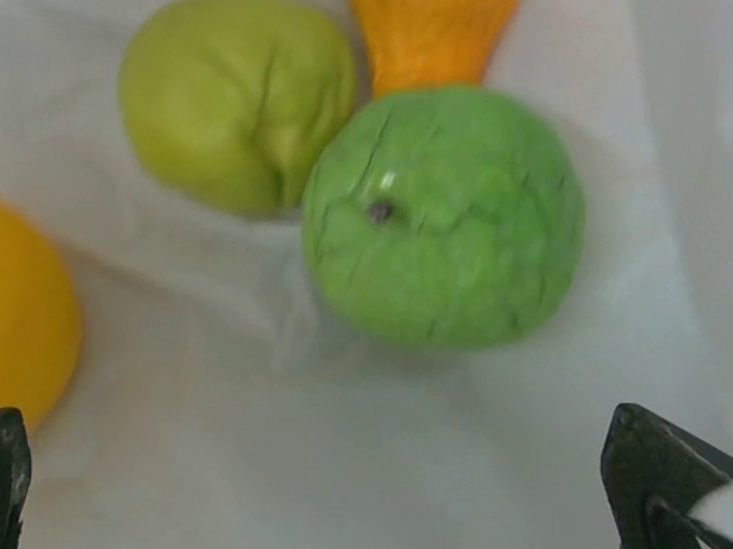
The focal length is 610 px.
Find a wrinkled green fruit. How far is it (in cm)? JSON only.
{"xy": [445, 207], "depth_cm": 13.7}
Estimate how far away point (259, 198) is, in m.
0.19
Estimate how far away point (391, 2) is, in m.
0.18
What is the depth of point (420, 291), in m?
0.14
